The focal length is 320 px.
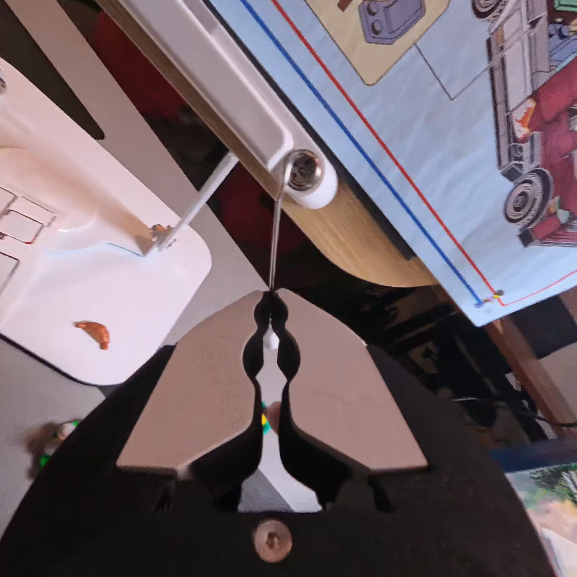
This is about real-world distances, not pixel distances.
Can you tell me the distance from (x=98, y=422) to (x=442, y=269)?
120 mm

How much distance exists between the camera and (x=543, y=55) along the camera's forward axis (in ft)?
0.33

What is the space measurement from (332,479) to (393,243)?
87mm

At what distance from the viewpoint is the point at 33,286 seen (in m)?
0.17

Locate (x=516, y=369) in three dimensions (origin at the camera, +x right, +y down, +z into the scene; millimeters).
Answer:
(877, 320, 1271)

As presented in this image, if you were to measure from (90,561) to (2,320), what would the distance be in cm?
15.9

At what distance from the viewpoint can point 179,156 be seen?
1.70 metres

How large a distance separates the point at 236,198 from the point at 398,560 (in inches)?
64.23

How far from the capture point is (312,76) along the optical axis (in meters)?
0.10

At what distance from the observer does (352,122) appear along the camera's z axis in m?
0.11

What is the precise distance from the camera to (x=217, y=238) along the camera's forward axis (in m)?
0.32

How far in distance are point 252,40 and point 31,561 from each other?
12.8 centimetres

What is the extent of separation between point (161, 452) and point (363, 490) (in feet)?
0.13

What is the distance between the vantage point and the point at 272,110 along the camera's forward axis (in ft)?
0.30

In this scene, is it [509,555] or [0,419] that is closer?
[509,555]

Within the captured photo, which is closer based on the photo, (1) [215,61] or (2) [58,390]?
(1) [215,61]

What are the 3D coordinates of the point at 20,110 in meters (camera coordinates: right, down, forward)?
(-0.183, -0.120, 0.222)

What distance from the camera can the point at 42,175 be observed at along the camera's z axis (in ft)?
0.66

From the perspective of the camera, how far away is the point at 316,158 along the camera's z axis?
98mm

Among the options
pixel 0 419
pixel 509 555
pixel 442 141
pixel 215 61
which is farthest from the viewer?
pixel 0 419

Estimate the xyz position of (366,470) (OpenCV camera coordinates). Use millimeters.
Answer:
(15, 36, 61)

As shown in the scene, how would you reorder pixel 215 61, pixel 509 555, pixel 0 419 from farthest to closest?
pixel 0 419, pixel 215 61, pixel 509 555
